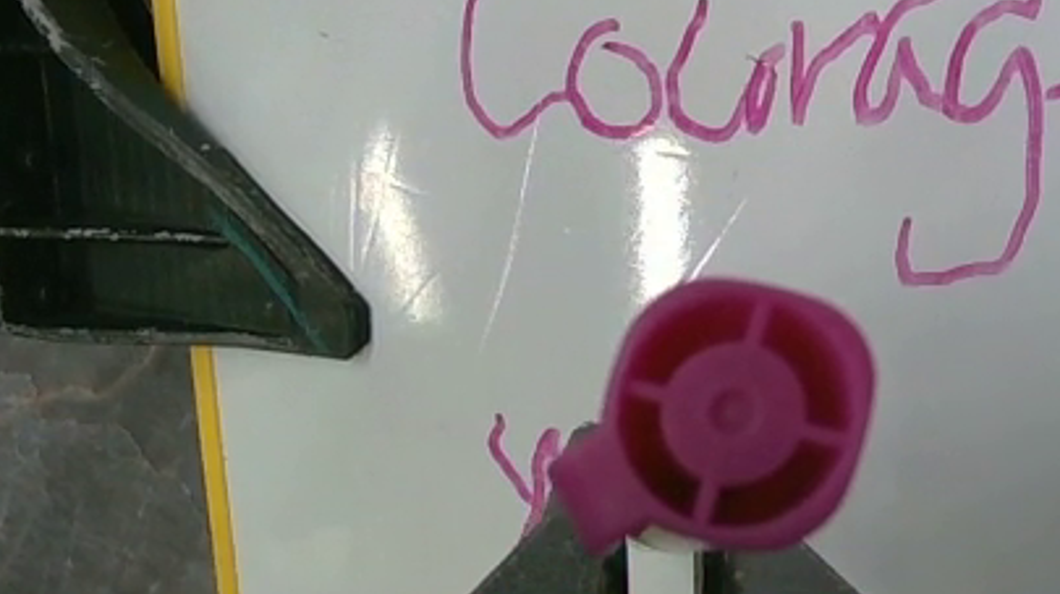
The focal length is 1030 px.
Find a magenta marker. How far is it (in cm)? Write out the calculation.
Position in the image: (726, 440)
Edge pixels: (601, 418), (870, 410)
Size in the image = √((870 − 601)² + (418 − 410)²) = 269 px
True size ≈ 1.8 cm
Depth = focal length × true size ÷ size in the image = 1030 × 1.8 ÷ 269 = 6.9 cm
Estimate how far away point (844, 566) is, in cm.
19.3
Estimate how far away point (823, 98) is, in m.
0.17
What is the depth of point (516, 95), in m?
0.20
